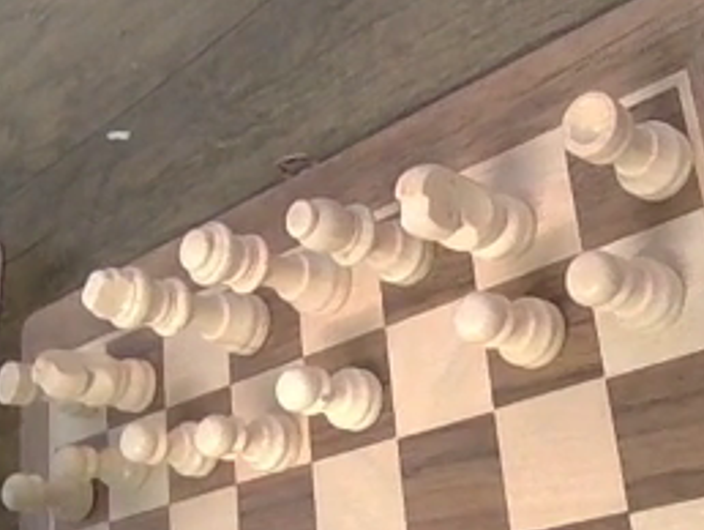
Q1. distance from camera to the spot at 31,228?
A: 46.8 cm
B: 84.4 cm
A1. A

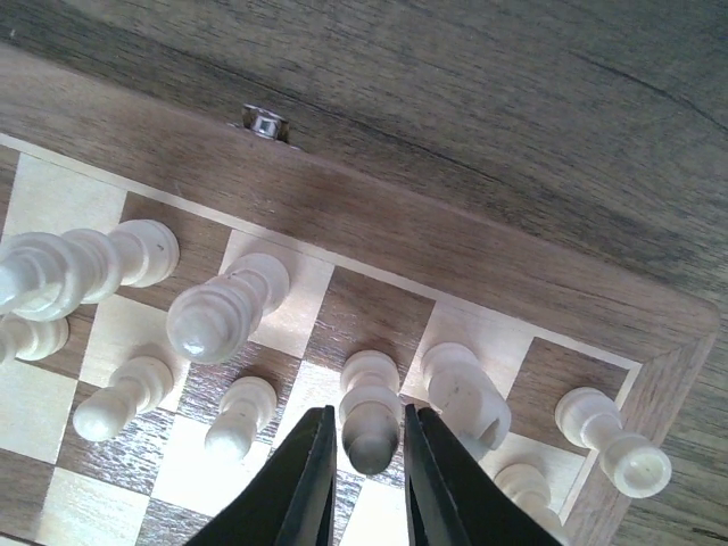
Q2. distance from camera to the spot at 456,29?
A: 13.8 cm
B: 2.8 cm
C: 30.2 cm
D: 6.3 cm
A2. A

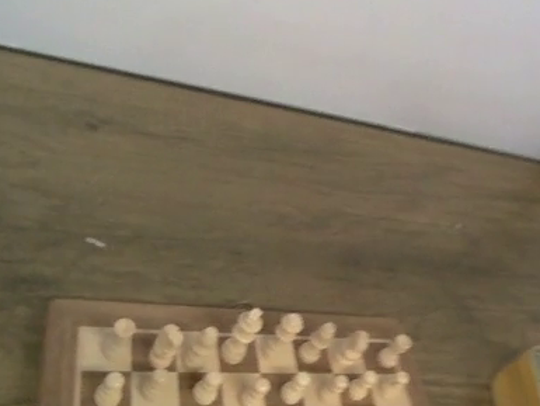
Q3. distance from camera to the spot at 514,44?
A: 73.9 cm
B: 34.5 cm
A3. A

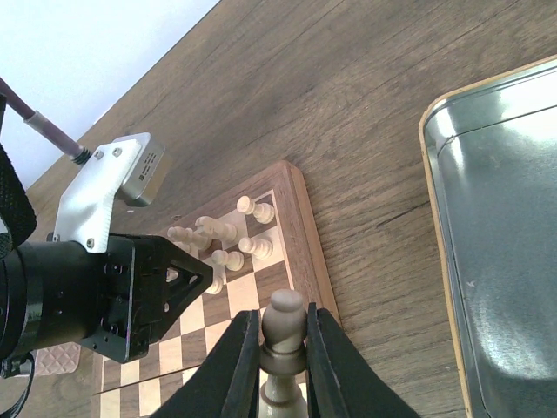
Q4. distance from camera to the spot at 523,145?
A: 20.8 cm
B: 12.0 cm
C: 36.0 cm
D: 6.9 cm
A4. A

